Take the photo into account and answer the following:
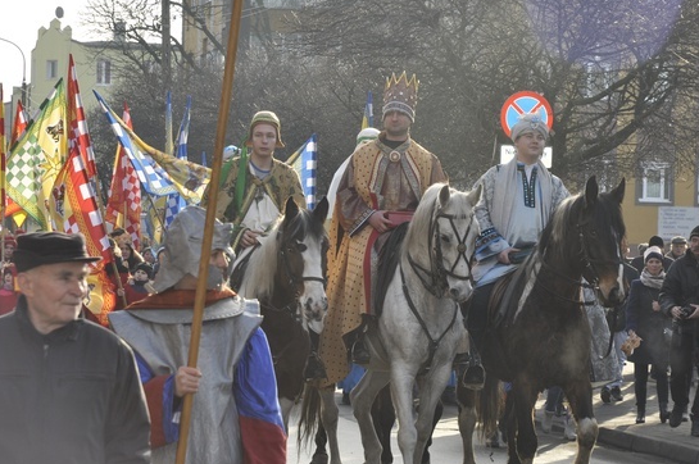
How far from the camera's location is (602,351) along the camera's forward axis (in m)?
11.4

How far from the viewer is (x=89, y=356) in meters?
4.75

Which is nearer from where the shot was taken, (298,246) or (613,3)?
(298,246)

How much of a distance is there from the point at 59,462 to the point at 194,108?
3576 centimetres

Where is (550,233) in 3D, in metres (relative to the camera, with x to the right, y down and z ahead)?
(1.26, 0.01, 9.92)

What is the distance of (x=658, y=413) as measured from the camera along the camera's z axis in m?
17.7

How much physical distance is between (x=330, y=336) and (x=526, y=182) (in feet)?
5.53

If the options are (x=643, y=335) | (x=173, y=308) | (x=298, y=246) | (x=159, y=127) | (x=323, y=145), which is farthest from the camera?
(x=159, y=127)

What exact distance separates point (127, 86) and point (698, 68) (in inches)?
1198

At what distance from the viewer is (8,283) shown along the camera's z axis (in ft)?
45.2

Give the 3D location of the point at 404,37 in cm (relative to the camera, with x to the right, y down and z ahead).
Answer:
(83, -291, 2372)

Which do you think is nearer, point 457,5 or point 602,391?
point 602,391

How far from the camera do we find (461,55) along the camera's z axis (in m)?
23.6

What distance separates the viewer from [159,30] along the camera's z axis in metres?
46.6

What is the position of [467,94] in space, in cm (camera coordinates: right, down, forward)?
(174, -203, 2334)

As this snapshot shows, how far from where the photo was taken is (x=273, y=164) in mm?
11071

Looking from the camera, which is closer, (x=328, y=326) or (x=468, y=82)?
(x=328, y=326)

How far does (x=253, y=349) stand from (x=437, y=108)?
18951mm

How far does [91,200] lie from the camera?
13.3 metres

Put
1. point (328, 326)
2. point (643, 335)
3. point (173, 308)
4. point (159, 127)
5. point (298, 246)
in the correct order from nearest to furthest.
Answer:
1. point (173, 308)
2. point (298, 246)
3. point (328, 326)
4. point (643, 335)
5. point (159, 127)

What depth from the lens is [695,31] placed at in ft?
68.1

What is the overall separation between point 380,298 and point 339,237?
872 mm

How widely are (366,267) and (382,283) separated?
18cm
